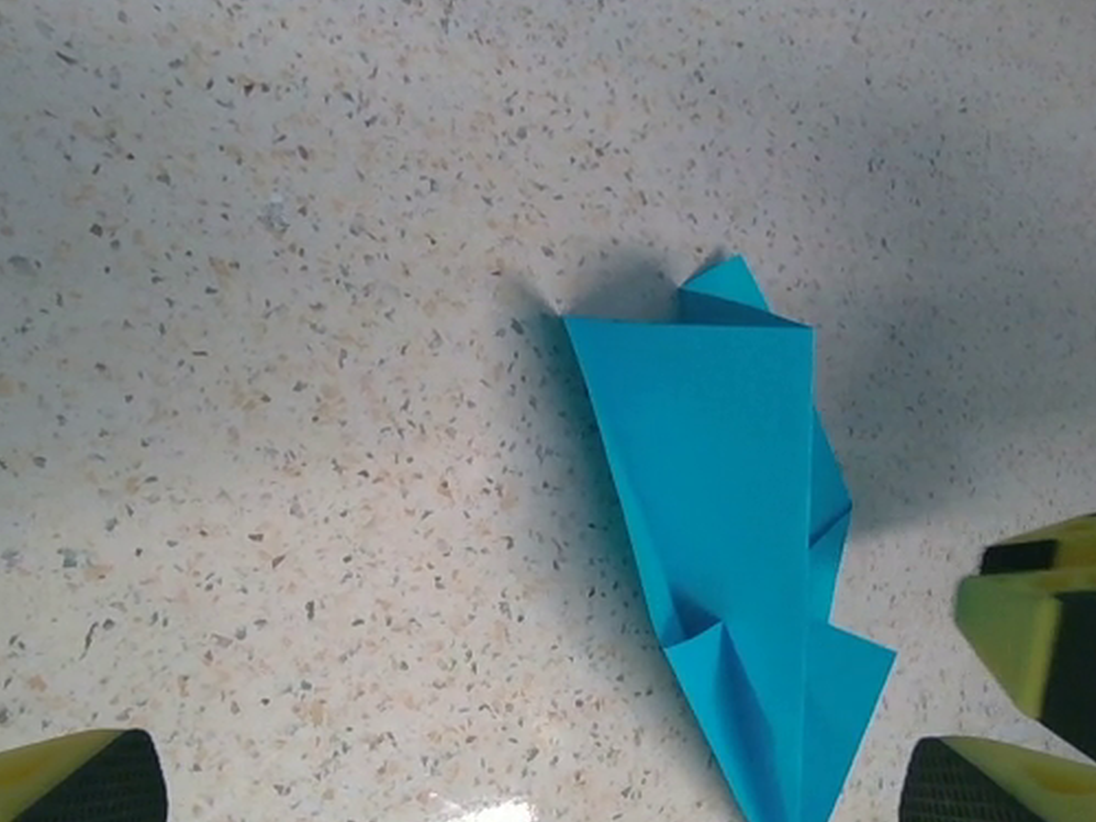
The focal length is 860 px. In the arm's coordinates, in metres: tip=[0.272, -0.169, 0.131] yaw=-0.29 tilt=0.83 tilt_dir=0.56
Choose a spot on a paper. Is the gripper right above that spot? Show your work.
Paper: pixel (734, 502)
Where the gripper would land: (218, 663)
Offset right in the picture ≈ 0.128 m
Offset up in the picture ≈ 0.039 m
Picture right, in the arm's axes = (cos(yaw), sin(yaw)) = (cos(-0.29), sin(-0.29)) = (0.958, -0.286)
Picture up, in the arm's axes = (-sin(yaw), cos(yaw)) = (0.286, 0.958)
Move = offset right × picture right + offset up × picture up = 0.128 × (0.958, -0.286) + 0.039 × (0.286, 0.958) = (0.134, 0.001) m
Target = tip + move = (0.272, -0.169) + (0.134, 0.001) = (0.406, -0.168) m
Length of the move = √(0.134² + 0.001²) = 0.134 m
Lined up (within 0.02 m)? 0.134 ≥ 0.02, so no
